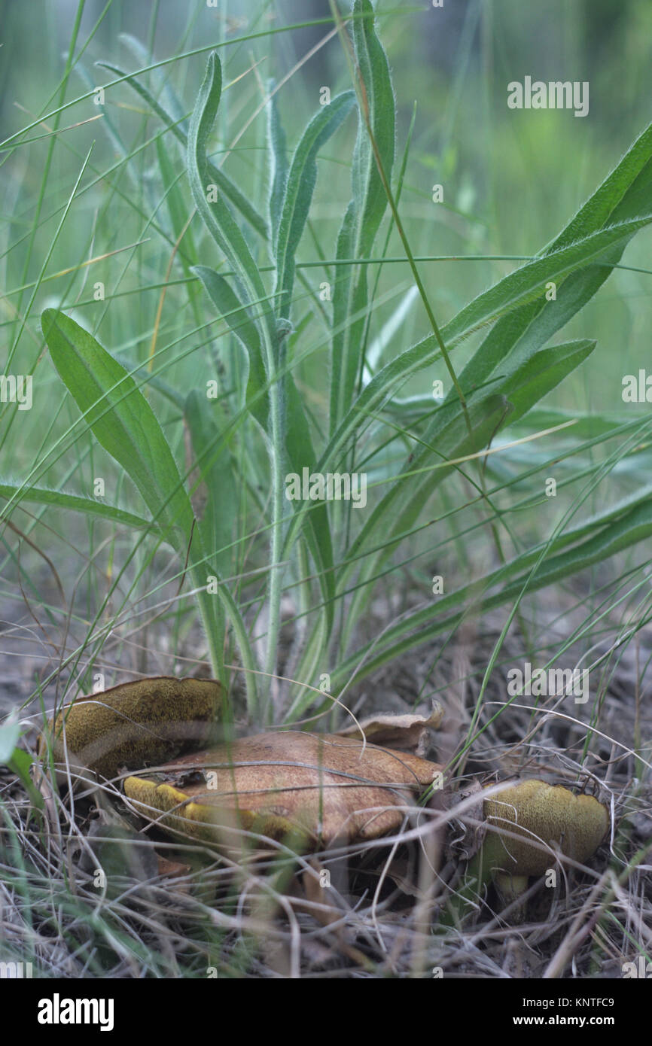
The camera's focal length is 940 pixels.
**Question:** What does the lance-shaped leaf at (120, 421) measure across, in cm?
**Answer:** about 1.8 cm

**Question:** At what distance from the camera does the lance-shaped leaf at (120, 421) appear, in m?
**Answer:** about 0.281 m

